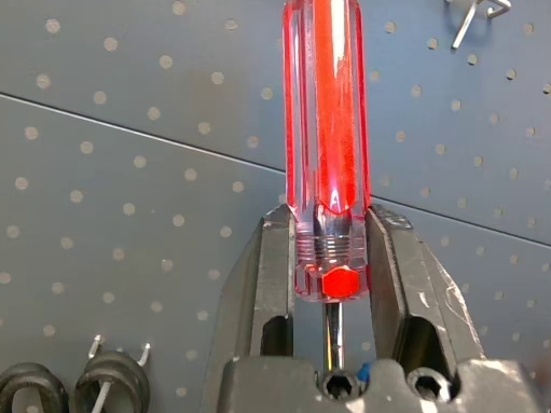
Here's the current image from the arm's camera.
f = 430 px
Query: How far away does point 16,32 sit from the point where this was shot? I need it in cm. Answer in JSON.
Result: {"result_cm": 18.7}
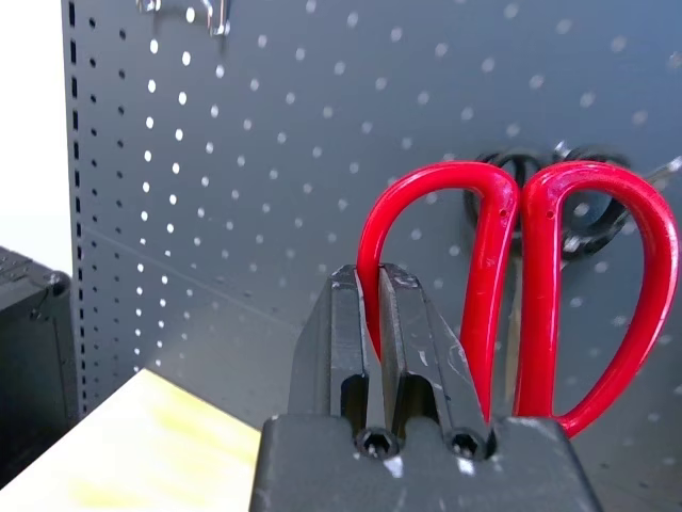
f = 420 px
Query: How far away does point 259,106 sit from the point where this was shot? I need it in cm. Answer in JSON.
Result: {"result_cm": 24.9}
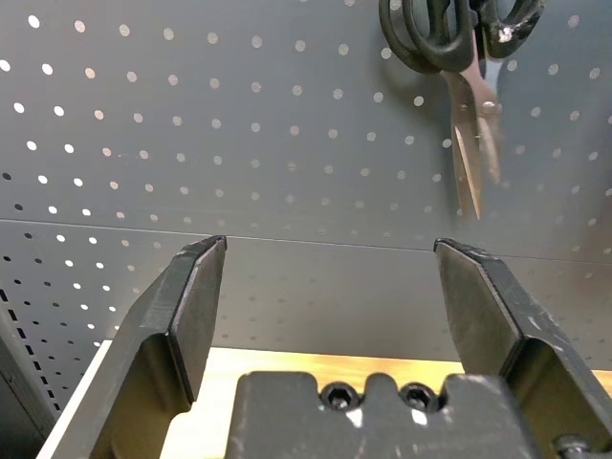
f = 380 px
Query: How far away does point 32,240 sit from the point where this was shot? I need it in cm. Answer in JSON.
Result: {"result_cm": 28.1}
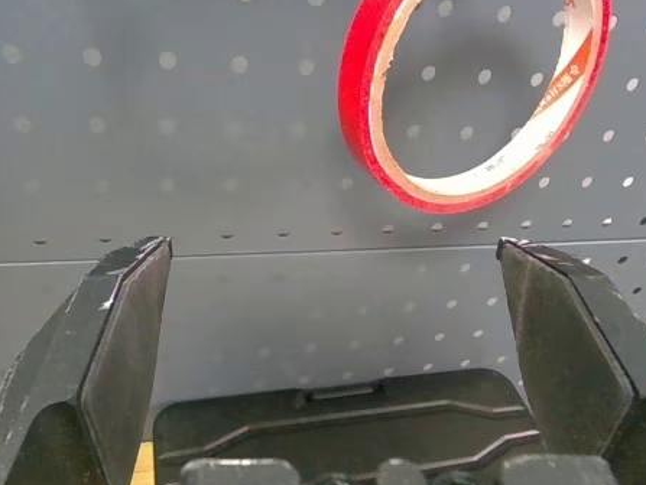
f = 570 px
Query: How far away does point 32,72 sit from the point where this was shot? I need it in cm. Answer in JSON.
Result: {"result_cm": 18.3}
